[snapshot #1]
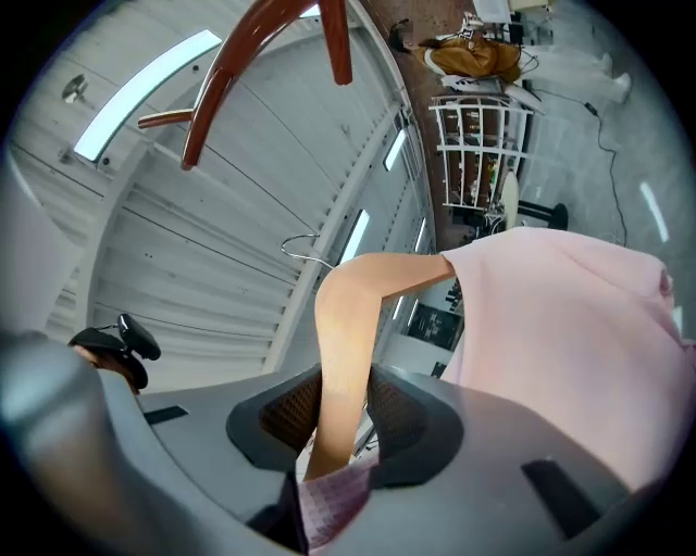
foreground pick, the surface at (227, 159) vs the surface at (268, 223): the surface at (227, 159)
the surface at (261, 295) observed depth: 169 cm
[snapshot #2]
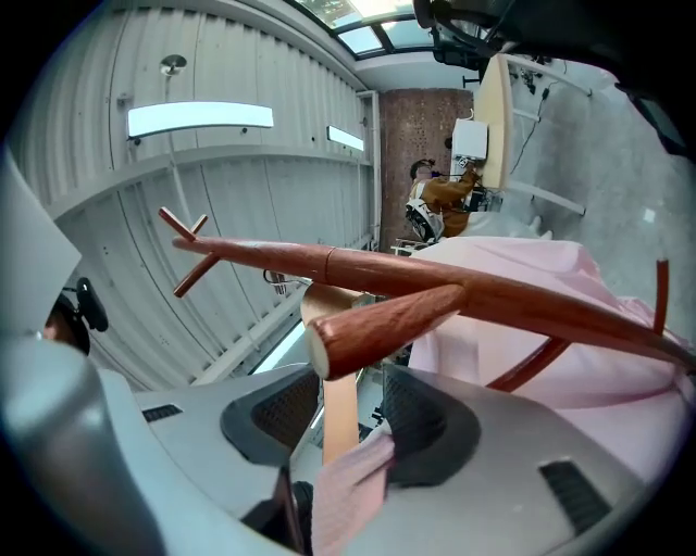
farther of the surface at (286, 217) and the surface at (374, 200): the surface at (374, 200)
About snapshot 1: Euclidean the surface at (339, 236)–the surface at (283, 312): 137 cm
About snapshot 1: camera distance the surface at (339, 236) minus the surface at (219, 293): 113 cm
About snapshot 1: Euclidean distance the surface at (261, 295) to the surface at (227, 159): 138 cm
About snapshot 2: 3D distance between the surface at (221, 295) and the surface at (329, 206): 225 cm
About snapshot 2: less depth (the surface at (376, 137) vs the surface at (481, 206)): the surface at (481, 206)
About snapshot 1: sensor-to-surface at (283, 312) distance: 197 cm
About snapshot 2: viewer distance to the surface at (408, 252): 399 cm
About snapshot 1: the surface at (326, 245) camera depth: 203 cm
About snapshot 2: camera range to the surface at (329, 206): 282 cm
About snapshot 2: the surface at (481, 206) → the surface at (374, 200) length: 242 cm
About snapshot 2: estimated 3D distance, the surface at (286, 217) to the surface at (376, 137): 312 cm
